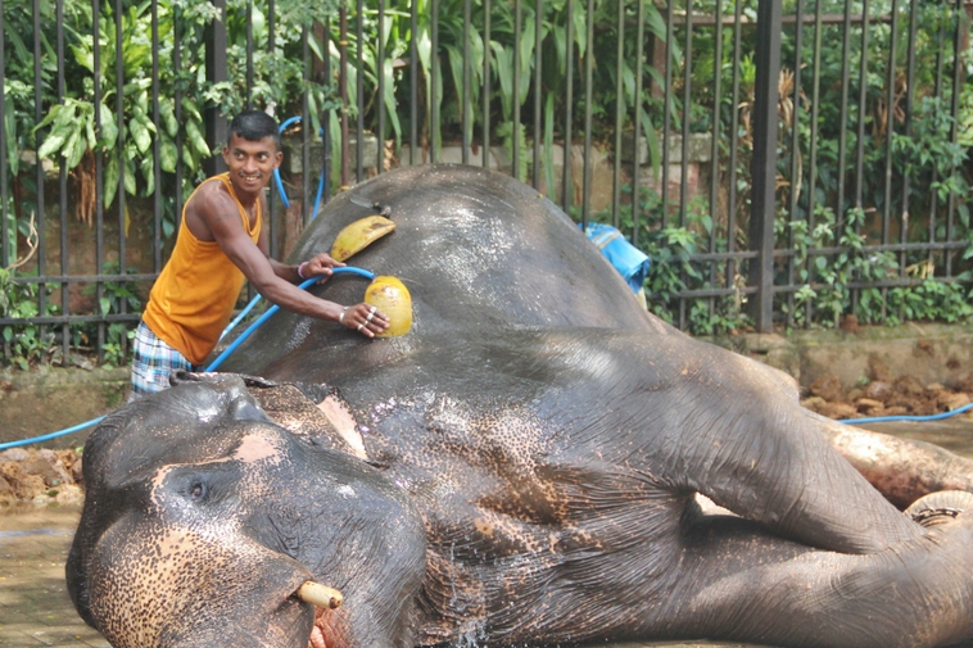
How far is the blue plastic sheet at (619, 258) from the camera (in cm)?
691.0
